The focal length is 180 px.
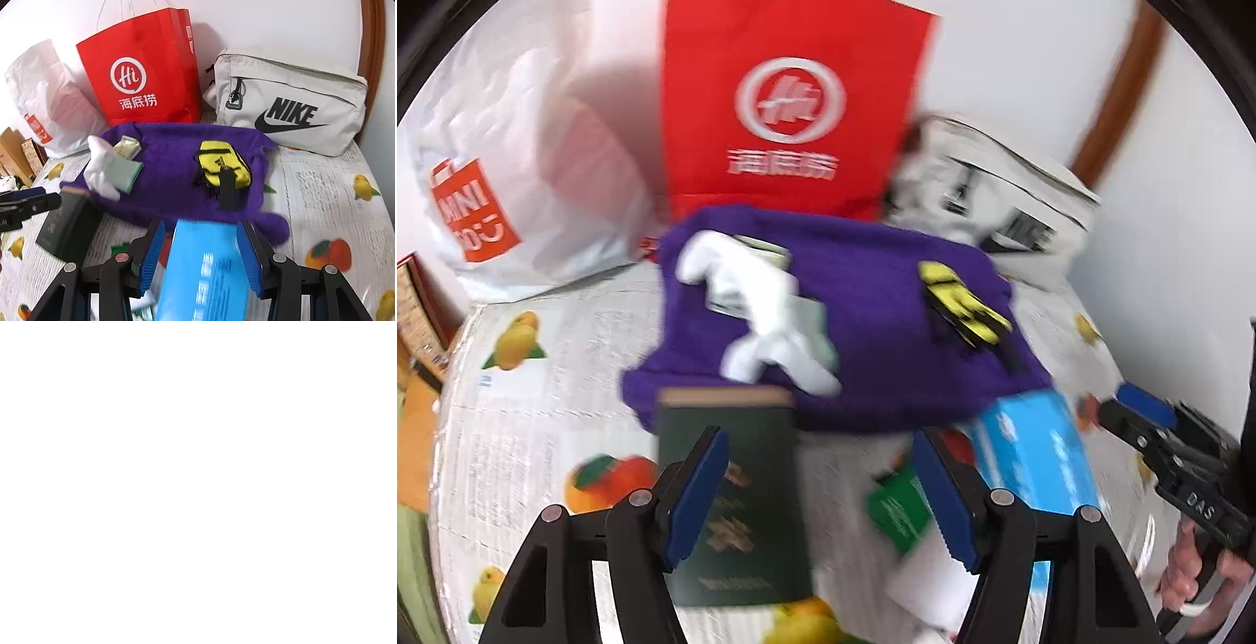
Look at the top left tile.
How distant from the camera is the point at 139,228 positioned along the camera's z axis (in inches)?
10.02

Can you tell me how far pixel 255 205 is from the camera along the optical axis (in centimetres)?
21.8

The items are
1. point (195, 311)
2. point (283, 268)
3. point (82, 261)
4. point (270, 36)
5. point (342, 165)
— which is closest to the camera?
point (283, 268)

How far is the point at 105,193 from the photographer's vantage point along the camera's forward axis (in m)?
0.260

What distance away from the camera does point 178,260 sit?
0.163m

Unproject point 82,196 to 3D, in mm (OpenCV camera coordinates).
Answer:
(-181, 52, 238)

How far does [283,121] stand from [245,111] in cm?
7.3

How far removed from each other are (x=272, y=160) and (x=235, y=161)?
0.077 meters

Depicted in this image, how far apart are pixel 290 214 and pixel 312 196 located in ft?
0.188

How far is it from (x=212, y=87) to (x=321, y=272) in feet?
1.246

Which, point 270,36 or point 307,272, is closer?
point 307,272

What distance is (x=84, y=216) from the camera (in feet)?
0.768

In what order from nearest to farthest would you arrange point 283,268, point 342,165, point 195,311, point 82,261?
point 283,268, point 195,311, point 82,261, point 342,165

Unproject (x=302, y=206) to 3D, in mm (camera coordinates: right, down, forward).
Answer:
(162, 68, 240)

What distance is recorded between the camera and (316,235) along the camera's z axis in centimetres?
20.2

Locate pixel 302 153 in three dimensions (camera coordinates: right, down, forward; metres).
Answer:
(0.210, -0.018, 0.321)

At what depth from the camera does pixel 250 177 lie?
0.267 m

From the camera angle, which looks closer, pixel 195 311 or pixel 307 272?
pixel 307 272

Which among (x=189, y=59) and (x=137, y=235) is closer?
(x=137, y=235)

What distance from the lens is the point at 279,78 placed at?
0.278 metres

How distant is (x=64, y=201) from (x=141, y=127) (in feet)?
0.774

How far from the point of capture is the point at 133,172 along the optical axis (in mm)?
318

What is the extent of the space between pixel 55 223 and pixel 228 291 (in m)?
0.261
